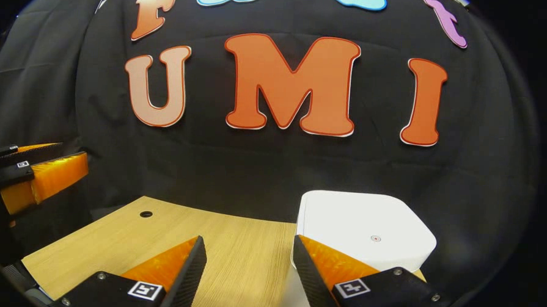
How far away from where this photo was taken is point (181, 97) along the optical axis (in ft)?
1.679

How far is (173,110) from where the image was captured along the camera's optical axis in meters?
0.535

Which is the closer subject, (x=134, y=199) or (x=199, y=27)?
(x=199, y=27)

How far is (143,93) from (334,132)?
616 millimetres

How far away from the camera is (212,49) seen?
1.452 feet

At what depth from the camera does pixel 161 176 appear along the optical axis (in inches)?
26.12

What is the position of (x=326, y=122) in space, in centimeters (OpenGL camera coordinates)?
(13.8, 9.1, -49.2)

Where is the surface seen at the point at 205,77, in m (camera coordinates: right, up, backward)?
(-0.180, 0.241, -0.478)

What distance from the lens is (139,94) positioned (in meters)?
0.523

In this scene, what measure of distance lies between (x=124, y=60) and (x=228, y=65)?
423mm

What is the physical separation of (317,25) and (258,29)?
154 mm

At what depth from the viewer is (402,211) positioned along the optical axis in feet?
0.874

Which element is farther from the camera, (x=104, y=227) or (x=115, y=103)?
(x=115, y=103)

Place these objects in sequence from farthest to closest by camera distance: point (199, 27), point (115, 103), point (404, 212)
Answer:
point (115, 103), point (199, 27), point (404, 212)

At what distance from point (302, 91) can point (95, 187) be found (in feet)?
2.837

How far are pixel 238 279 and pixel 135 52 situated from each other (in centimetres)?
85.2

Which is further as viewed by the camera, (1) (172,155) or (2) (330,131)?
(1) (172,155)

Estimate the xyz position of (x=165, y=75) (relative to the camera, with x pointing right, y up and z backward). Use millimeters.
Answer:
(-321, 275, -488)

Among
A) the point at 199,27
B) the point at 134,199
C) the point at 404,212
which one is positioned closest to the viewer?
the point at 404,212

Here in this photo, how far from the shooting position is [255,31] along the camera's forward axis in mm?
414

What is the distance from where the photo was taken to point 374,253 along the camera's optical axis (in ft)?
0.573

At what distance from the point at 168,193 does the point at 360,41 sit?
0.895m

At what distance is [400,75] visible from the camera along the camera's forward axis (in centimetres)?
40.6
